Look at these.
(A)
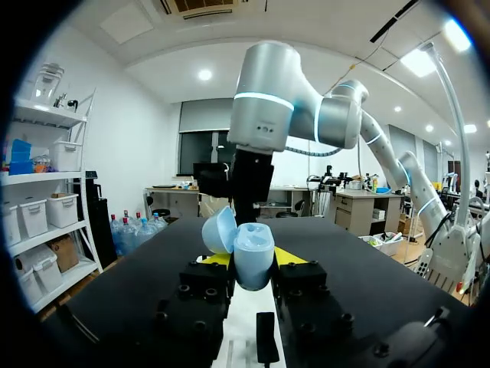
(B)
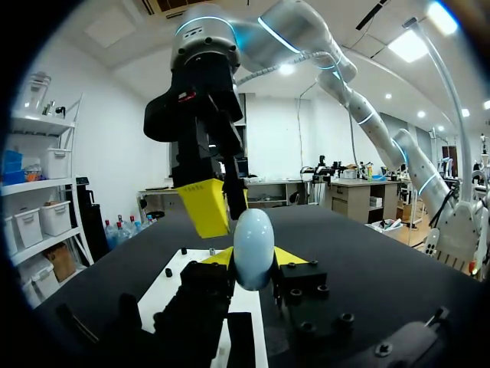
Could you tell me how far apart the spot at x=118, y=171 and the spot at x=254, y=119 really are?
252.3 cm.
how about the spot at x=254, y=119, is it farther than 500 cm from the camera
Nope.
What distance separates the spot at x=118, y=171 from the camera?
170.2 cm.
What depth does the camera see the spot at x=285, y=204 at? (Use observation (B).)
259.8 cm.
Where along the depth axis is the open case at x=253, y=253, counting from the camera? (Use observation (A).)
8.8 cm.
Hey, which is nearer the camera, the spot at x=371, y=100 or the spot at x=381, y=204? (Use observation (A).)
The spot at x=381, y=204.
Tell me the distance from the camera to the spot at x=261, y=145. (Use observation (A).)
21.5 cm.
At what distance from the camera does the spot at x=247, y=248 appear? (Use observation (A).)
9.0 cm.
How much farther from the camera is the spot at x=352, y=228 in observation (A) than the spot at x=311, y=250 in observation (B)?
127.6 cm.
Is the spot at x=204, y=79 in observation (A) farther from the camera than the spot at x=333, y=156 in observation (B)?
Nope.
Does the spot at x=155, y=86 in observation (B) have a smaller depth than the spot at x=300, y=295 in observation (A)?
Nope.
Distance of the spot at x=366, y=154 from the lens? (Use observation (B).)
274.5 cm.
